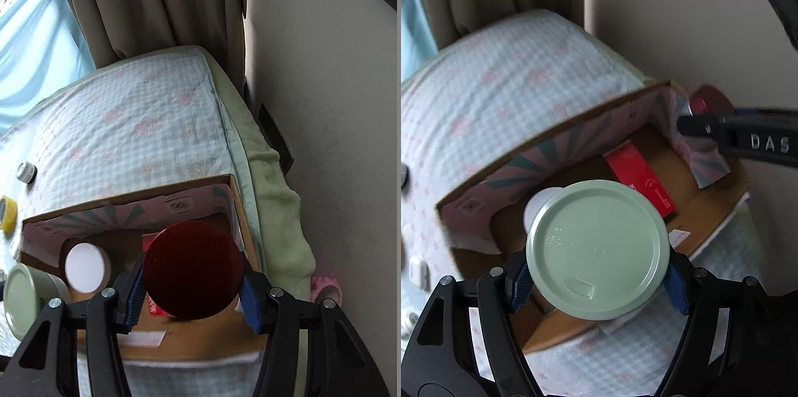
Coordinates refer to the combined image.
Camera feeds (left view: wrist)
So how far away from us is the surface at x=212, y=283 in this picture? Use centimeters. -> 8.6 centimeters.
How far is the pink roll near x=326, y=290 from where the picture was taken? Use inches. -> 10.7 inches.
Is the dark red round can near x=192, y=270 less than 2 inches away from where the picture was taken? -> Nope.
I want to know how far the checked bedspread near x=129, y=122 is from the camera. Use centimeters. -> 33.7 centimeters.
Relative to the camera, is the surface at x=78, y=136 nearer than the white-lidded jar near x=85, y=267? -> Nope.
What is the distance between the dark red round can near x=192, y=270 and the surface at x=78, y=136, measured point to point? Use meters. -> 0.415 meters.
